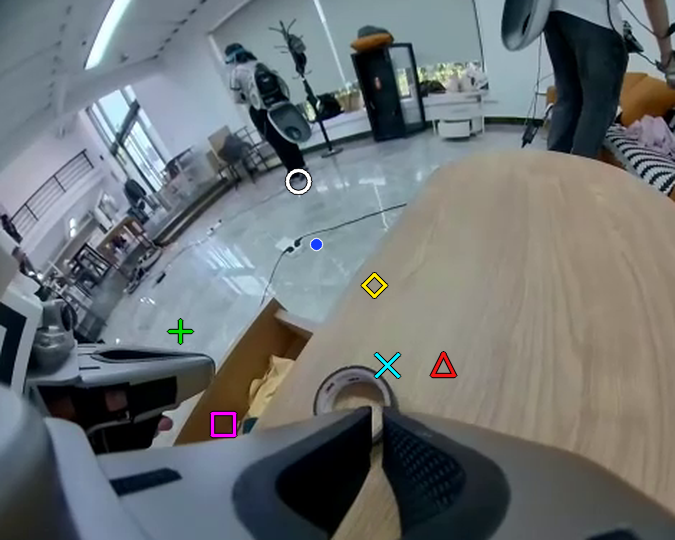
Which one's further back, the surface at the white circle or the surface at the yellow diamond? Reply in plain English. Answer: Between the surface at the yellow diamond and the surface at the white circle, the one that lies farther from the camera is the surface at the white circle.
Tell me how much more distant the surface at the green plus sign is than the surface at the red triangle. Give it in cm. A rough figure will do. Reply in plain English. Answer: The front-to-back separation from the surface at the red triangle back to the surface at the green plus sign is 104 cm.
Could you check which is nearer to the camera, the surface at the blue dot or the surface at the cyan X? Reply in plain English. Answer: The nearer to the camera, of the surface at the blue dot and the surface at the cyan X, is the surface at the cyan X.
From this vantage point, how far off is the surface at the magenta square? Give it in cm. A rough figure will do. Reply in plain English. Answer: The distance between the lens and the surface at the magenta square is 27 cm.
